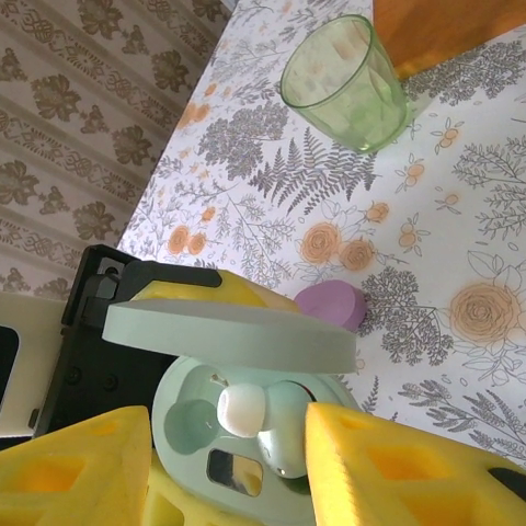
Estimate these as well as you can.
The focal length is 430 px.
Vertical TCP aim correction toward the translucent green plastic tumbler (wrist cam) ... up
the pale whitish plastic earbud at (269,413) distance (gripper tips) (centimeters) ... 1.6
the translucent green plastic tumbler left/right of gripper ... right
lens-to-translucent green plastic tumbler distance (centimeters) ... 32.9
